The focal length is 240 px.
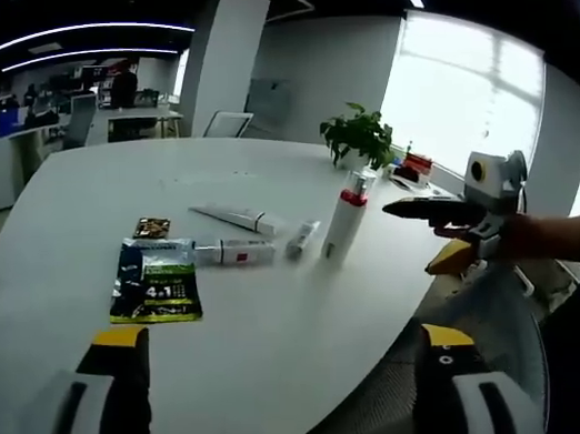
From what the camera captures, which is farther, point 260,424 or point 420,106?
point 420,106

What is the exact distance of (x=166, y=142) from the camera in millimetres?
910

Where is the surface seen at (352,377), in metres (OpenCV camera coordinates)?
(0.072, 0.179, 0.210)

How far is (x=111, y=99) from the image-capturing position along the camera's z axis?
2638 mm

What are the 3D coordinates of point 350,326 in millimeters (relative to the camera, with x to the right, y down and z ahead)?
(81, 145, 280)

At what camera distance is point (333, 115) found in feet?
8.915

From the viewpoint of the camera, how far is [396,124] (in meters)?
2.290

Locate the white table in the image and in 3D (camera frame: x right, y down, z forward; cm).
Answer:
[257, 336], at (-3.7, 13.6, 24.0)

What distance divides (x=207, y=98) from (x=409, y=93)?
2.369 meters

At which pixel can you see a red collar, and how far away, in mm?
(352,198), 339 mm

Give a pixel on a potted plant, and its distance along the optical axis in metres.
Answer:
(362, 137), 0.991 metres

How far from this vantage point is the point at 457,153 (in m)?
1.891

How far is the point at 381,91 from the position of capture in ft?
7.384

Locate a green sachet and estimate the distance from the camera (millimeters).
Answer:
(157, 283), 262 millimeters

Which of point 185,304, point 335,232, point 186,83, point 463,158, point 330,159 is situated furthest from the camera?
point 186,83

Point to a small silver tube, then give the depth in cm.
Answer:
(302, 236), 40.5 cm

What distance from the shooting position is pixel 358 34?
7.253 ft

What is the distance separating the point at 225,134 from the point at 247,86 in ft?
6.132

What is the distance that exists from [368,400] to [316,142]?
9.926 ft

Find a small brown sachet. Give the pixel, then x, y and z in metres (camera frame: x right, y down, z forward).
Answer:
(151,228), at (-0.245, 0.018, 0.364)

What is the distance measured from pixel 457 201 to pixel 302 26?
12.375ft

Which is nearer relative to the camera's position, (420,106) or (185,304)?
(185,304)

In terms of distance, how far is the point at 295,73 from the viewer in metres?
2.955
